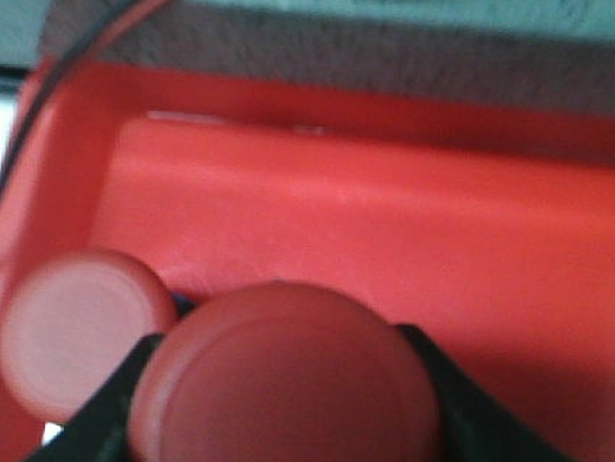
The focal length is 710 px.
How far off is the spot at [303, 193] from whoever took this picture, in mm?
246 millimeters

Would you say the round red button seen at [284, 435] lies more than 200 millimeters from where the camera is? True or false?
False

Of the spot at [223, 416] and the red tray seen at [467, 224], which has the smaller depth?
The spot at [223, 416]

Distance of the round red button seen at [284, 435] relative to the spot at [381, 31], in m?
0.108 meters

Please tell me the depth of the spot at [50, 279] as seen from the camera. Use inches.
6.4 inches

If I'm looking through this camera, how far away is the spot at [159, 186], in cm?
24.8 centimeters

